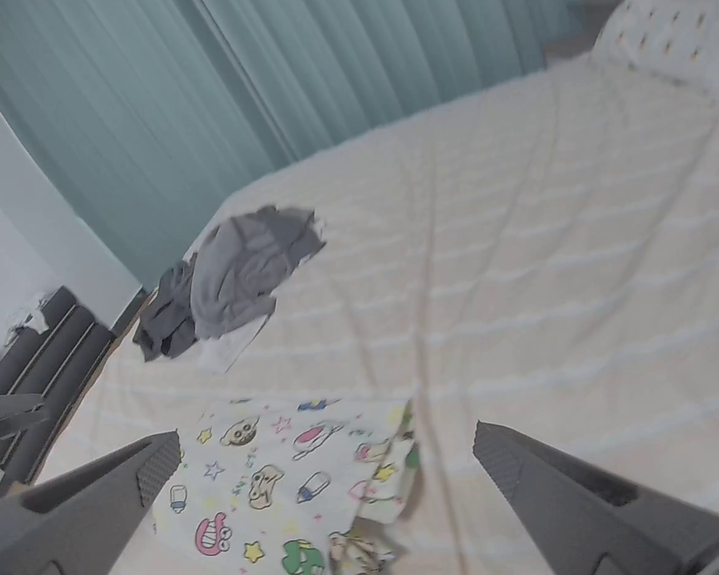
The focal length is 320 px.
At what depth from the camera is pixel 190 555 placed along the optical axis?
0.873 feet

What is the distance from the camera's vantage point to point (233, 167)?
157.2 cm

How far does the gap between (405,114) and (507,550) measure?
1557 millimetres

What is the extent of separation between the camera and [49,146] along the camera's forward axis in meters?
1.39

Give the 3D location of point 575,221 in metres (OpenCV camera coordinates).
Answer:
(0.318, -0.092, 0.418)

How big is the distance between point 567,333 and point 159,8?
73.83 inches

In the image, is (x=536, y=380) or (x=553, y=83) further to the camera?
(x=553, y=83)

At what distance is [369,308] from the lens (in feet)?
1.58

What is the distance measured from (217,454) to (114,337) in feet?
7.30

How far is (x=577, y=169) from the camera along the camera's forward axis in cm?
49.5

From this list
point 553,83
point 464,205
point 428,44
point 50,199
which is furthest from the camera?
point 50,199

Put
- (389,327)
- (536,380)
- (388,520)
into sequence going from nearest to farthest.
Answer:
(388,520), (536,380), (389,327)

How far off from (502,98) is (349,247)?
2.443 ft

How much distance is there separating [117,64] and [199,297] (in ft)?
5.31

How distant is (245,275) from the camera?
597 millimetres

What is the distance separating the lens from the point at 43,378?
4.259 ft

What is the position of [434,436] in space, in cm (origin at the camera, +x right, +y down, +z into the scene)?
(7.7, 14.7, 30.0)

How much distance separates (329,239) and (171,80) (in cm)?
136.6

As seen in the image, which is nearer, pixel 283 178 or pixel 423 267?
pixel 423 267

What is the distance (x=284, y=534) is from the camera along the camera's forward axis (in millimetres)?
245

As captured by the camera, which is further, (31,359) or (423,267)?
(31,359)

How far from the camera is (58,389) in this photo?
52.85 inches

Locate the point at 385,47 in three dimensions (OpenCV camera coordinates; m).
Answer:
(0.139, -1.040, 1.187)
